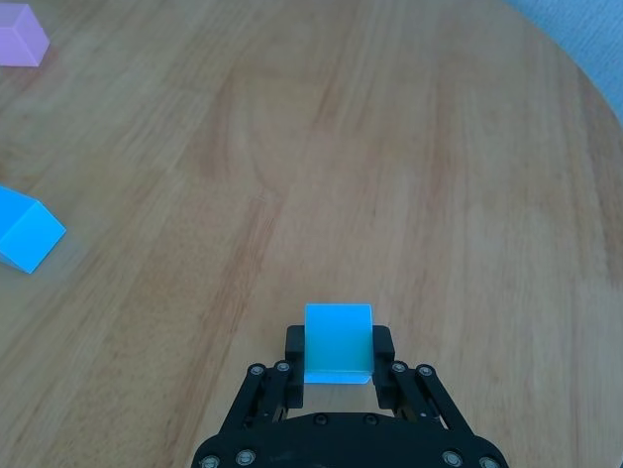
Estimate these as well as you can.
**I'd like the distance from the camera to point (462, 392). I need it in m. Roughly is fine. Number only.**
0.19

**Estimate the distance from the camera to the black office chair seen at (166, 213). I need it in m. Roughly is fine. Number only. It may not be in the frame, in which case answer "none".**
none

